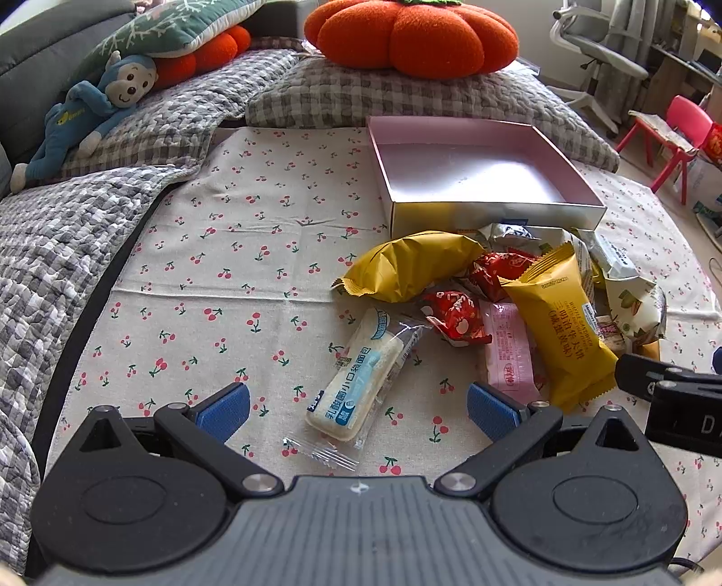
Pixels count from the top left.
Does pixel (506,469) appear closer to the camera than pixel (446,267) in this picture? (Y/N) Y.
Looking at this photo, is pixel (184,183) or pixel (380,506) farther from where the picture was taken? Pixel (184,183).
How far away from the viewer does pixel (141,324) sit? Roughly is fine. 0.26 metres.
